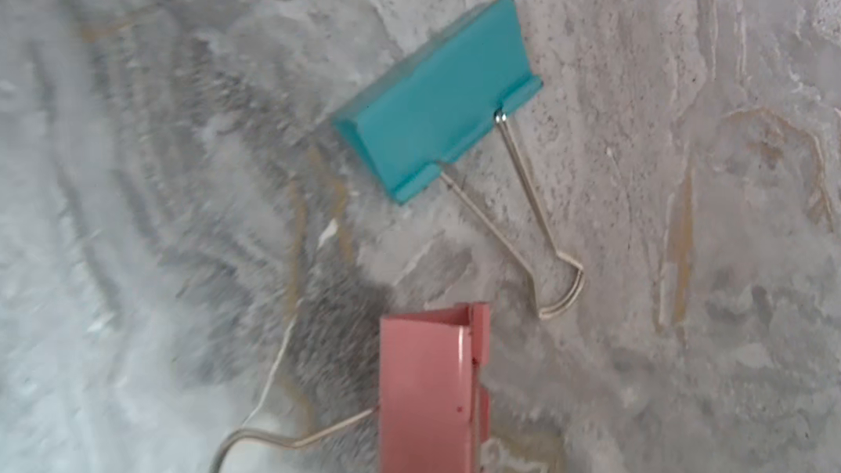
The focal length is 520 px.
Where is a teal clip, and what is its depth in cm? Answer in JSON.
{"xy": [436, 99], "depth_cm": 13.2}
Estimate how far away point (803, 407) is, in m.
0.200
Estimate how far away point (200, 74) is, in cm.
12.3
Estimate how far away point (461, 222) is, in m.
0.148
